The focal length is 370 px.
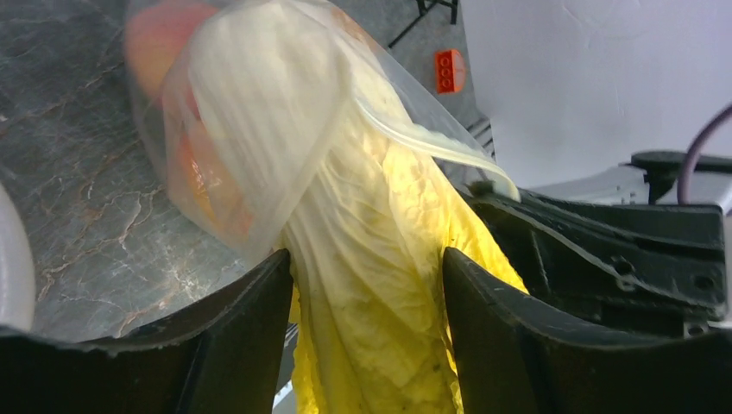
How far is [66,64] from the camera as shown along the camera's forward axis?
25.3cm

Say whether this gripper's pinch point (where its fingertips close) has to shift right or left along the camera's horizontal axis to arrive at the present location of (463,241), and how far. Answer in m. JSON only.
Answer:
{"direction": "right", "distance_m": 0.037}

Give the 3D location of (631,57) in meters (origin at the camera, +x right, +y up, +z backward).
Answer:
(0.396, 0.231, -0.564)

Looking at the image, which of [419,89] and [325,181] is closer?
[325,181]

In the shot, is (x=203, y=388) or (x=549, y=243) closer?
(x=203, y=388)

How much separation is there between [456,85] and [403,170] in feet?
1.641

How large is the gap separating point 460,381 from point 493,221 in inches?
3.81

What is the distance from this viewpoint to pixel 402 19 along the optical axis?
1.710ft

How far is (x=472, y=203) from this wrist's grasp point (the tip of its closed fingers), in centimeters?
6.7

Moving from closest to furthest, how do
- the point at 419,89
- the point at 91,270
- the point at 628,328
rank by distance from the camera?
the point at 628,328 < the point at 91,270 < the point at 419,89

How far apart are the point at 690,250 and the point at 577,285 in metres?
0.054

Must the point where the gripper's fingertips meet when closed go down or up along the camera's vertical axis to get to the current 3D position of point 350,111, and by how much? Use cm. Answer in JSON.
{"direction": "up", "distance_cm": 5.5}

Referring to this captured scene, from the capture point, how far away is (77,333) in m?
0.270

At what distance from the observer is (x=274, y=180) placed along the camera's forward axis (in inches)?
5.45

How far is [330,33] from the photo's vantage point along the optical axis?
14.9 cm

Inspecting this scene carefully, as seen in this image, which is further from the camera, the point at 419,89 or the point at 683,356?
the point at 419,89

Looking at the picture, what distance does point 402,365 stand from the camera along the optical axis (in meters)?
0.125

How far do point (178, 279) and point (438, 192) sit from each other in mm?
271

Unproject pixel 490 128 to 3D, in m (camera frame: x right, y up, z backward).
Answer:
(0.242, 0.162, -0.761)

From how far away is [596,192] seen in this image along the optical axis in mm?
482

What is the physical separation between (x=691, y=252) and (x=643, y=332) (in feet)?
0.161

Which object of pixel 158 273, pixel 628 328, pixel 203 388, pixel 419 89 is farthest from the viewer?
pixel 419 89

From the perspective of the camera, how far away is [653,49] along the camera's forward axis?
0.543 meters

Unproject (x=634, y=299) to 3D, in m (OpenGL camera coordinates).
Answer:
(0.134, -0.047, -0.190)

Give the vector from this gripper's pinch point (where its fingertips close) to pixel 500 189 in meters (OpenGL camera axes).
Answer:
(0.066, 0.028, -0.036)

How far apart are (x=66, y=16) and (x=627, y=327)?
400 mm

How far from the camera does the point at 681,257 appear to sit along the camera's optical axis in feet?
0.587
